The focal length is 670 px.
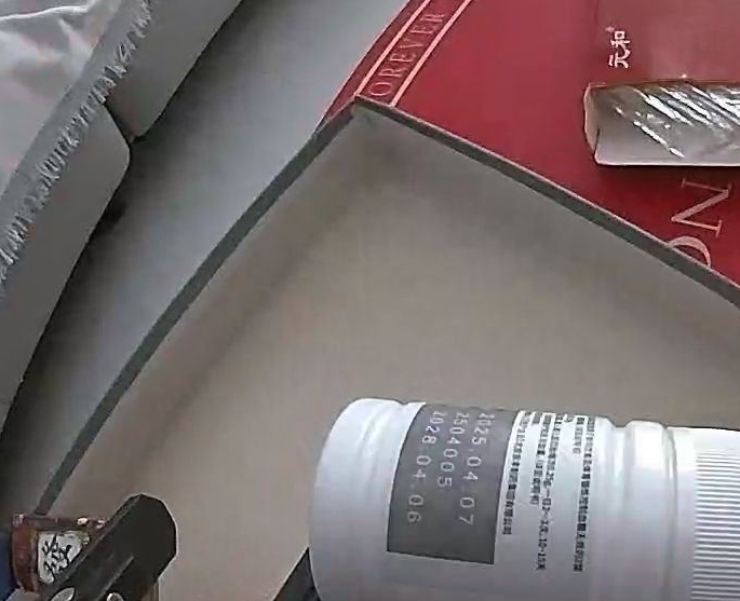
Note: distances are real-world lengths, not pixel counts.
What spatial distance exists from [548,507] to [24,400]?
44.31 inches

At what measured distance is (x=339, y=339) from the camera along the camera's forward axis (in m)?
0.229

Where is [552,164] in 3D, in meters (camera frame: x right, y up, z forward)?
(0.063, 0.050, 0.229)

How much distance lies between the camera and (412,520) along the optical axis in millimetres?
89

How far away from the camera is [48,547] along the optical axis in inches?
7.02

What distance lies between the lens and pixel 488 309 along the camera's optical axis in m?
0.208

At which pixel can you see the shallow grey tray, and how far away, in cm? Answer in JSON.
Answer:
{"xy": [365, 240], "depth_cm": 24.4}

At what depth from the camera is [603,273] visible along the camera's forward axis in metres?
0.190

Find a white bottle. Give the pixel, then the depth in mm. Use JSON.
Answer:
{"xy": [549, 526], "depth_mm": 83}

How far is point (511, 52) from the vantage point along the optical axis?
0.266 meters

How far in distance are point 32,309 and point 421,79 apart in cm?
72.4

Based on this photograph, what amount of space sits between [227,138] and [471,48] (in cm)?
85.4

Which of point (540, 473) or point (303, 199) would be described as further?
point (303, 199)

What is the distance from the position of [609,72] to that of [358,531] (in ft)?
0.591

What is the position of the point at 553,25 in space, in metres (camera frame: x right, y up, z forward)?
(0.073, 0.121, 0.264)

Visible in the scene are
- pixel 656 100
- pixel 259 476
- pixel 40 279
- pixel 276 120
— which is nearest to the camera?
pixel 656 100

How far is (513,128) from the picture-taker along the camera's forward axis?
0.245m

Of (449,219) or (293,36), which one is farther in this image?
(293,36)

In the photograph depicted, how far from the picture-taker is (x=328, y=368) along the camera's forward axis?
0.739ft
